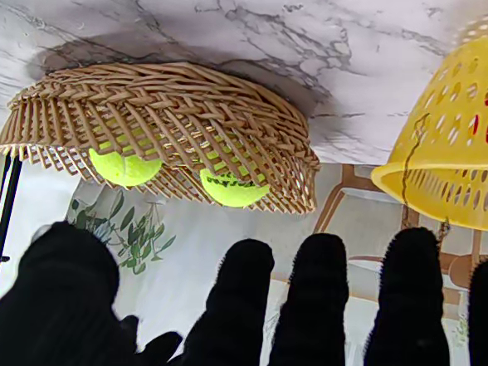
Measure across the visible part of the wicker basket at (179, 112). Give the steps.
True span ≈ 23.6 cm
Opposite edges: (16, 96), (317, 159)
Span in the image = √((317 - 16)² + (159 - 96)²) = 308 px
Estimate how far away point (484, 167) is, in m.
0.16
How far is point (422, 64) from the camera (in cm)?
24.1
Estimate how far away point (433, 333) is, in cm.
11.6
